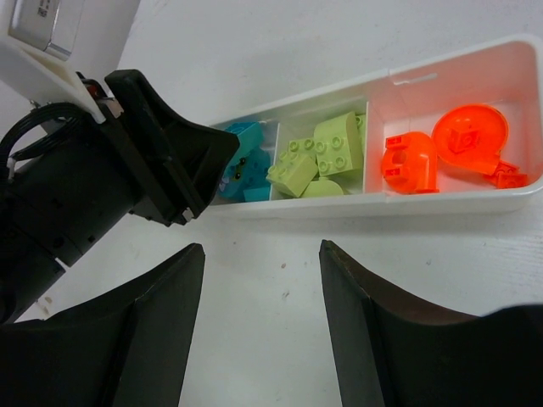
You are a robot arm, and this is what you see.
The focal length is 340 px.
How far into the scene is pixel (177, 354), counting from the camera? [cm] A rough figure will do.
11 cm.

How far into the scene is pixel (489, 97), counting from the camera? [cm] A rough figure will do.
23 cm.

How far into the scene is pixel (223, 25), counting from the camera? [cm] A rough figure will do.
49 cm.

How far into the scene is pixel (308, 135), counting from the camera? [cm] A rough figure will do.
33 cm.

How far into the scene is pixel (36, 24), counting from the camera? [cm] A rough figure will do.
14 cm.

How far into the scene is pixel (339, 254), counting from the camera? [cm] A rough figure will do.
12 cm.

